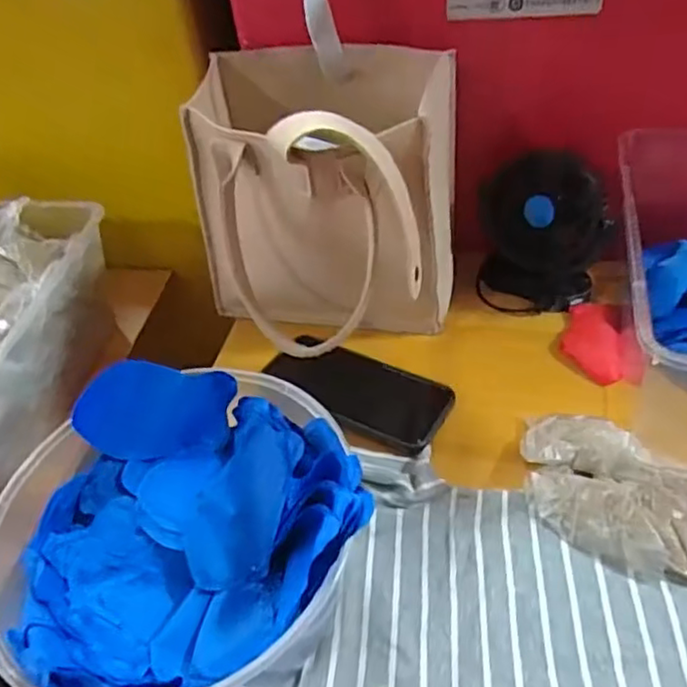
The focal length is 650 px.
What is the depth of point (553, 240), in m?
0.574
